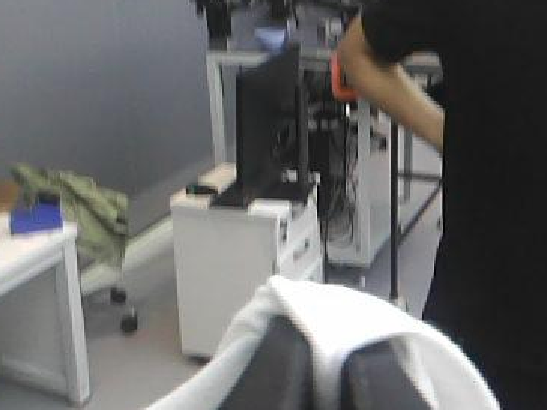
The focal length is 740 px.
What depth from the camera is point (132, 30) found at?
367.3cm

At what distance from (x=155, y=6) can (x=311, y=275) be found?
1824mm

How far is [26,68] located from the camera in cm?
315.1

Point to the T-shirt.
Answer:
[415, 352]

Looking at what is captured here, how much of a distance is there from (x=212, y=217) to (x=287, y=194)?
275 millimetres

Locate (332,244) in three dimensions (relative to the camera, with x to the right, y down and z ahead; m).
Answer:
(0.256, 0.169, 3.198)

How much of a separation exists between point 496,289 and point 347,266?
2099mm

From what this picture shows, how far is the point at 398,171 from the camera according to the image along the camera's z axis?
3.049 m

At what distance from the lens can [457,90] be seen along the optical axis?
1.018m

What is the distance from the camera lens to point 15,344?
2.627 metres

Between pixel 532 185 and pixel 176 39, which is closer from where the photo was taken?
pixel 532 185

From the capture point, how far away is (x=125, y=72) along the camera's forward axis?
366.4cm

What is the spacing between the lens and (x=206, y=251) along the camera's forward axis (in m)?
2.515

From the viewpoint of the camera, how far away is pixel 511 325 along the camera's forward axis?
44.04 inches

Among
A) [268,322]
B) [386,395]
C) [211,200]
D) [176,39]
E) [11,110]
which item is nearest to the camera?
[386,395]

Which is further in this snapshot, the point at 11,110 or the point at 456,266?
the point at 11,110

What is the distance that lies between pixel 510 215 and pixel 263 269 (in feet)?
4.804

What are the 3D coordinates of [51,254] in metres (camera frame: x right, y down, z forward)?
(-0.682, 0.151, 2.353)
